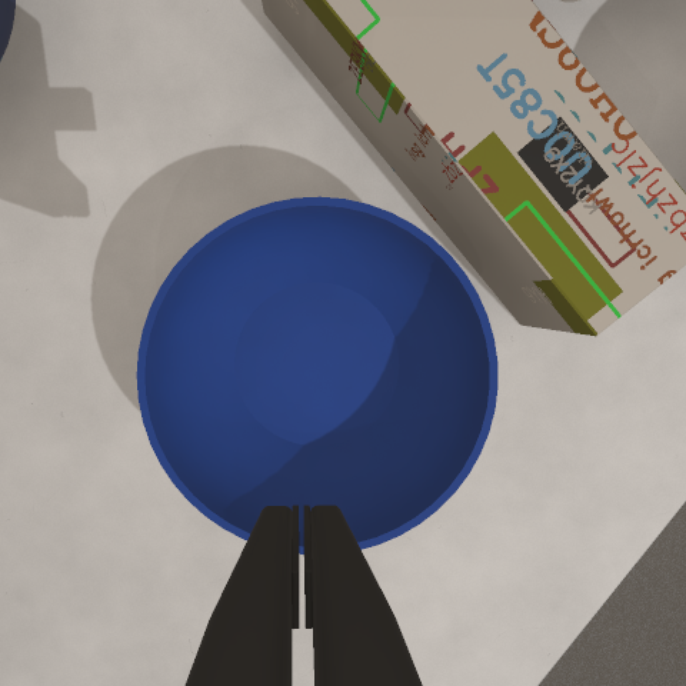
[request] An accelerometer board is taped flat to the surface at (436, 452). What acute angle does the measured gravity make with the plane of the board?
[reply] 24 degrees.
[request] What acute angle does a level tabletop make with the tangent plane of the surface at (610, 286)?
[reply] 0 degrees.
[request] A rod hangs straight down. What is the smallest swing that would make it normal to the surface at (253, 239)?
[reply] 67 degrees.
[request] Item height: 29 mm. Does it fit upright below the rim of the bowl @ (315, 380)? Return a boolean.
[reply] True
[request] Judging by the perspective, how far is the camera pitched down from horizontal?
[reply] 85 degrees.
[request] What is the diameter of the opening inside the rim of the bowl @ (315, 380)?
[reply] 145 mm.
